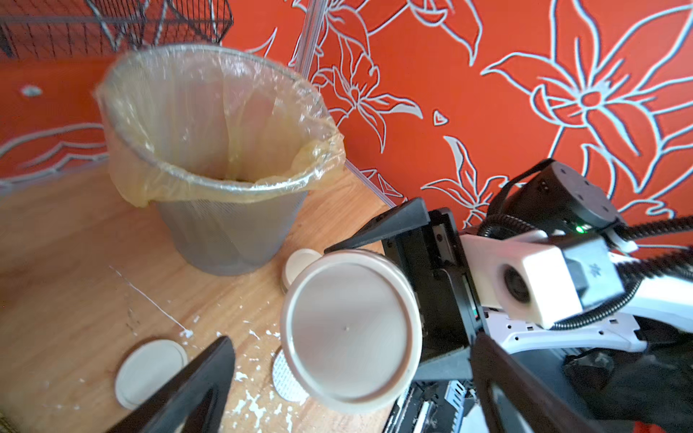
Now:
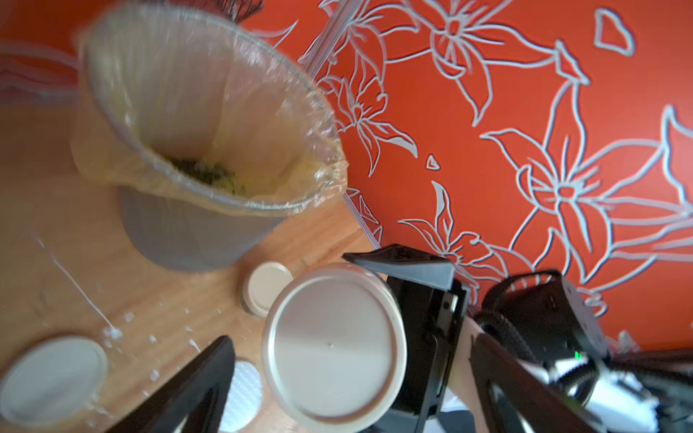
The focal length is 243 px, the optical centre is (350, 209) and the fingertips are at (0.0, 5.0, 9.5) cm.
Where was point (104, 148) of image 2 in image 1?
[133, 171]
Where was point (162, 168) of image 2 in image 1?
[177, 172]
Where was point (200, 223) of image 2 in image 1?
[226, 221]
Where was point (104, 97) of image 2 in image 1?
[124, 130]
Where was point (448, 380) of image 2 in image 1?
[479, 298]
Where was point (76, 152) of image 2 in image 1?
[117, 183]
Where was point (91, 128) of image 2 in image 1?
[119, 158]
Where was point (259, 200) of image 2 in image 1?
[263, 182]
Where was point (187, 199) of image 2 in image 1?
[205, 197]
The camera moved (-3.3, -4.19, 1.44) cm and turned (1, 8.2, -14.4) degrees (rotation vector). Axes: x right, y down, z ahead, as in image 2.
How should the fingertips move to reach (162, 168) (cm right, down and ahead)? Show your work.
In image 1: (177, 172)
Lens distortion: small
Corrected for the turn = (177, 172) rotated by (-1, -8.2, 14.4) degrees = (136, 121)
Shift in y = 121 - 168 = -47 px
Pixels from centre = 121 - 209 = -88 px
Depth = (focal length × move down - pixels from centre × move ahead) / shift = (243 × (-4.19) - (-88) × 1.44) / (-47) = (-1018.17 - (-126.72)) / (-47) = -891.45 / (-47) = 19.0 cm
Right of the camera ≈ -14.7 cm
Down from the camera ≈ -3.0 cm
Offset = (right, down, depth) - fingertips = (-14.7, -3.0, 19.0) - (0.0, 5.0, 9.5) = (-14.7, -8.0, 9.5) cm
Between the fingers? no
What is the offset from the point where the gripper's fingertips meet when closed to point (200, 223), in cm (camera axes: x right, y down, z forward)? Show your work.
In image 1: (226, 221)
Lens distortion: small
Corrected for the turn = (226, 221) rotated by (-1, -8.2, 14.4) degrees = (179, 188)
Shift in y = 188 - 223 = -35 px
Pixels from centre = 188 - 209 = -21 px
Depth = (focal length × move down - pixels from centre × move ahead) / shift = (243 × (-4.19) - (-21) × 1.44) / (-35) = (-1018.17 - (-30.24)) / (-35) = -987.93 / (-35) = 28.2 cm
Right of the camera = (x - centre x) × depth / focal length = (200 - 350) × 28.2 / 243 = -17.4 cm
Down from the camera = (y - centre y) × depth / focal length = (223 - 209) × 28.2 / 243 = 1.6 cm
Offset = (right, down, depth) - fingertips = (-17.4, 1.6, 28.2) - (0.0, 5.0, 9.5) = (-17.4, -3.4, 18.7) cm
Between the fingers? no
